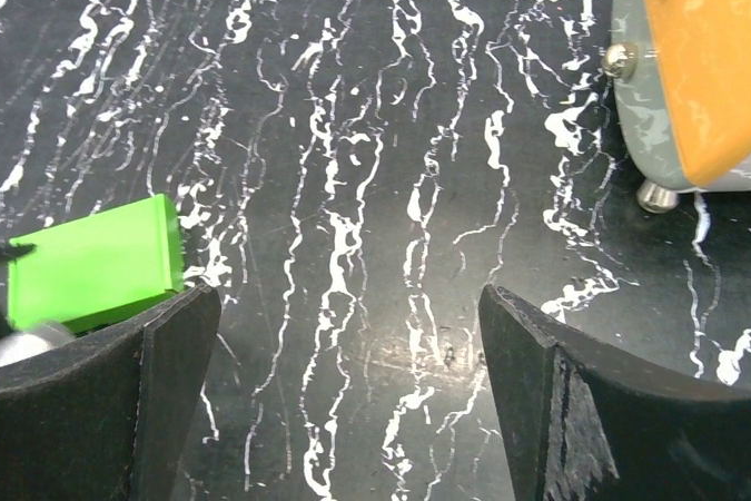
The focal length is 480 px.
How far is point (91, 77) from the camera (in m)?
0.469
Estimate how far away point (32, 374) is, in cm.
7.8
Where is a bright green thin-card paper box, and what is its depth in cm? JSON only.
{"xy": [100, 272], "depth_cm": 35.7}
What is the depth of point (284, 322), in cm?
34.9
